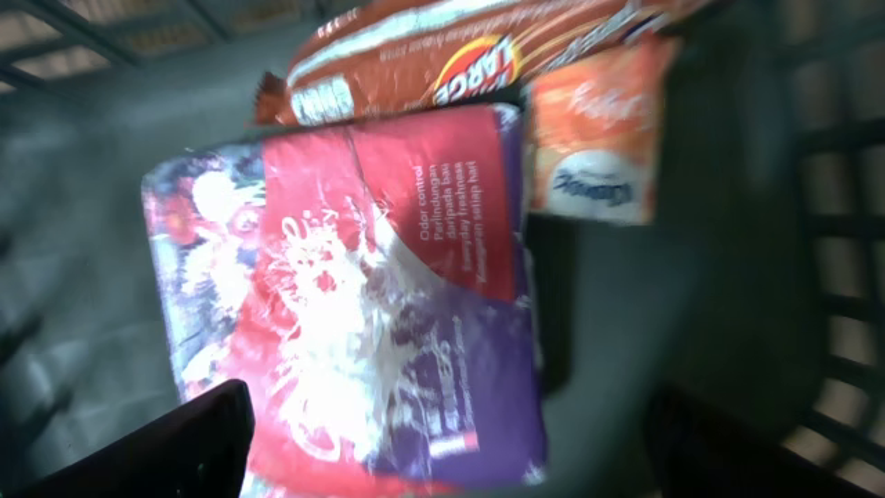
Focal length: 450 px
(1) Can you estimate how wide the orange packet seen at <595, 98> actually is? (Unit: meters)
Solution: 0.048 meters
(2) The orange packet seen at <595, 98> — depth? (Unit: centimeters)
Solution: 15.8 centimeters
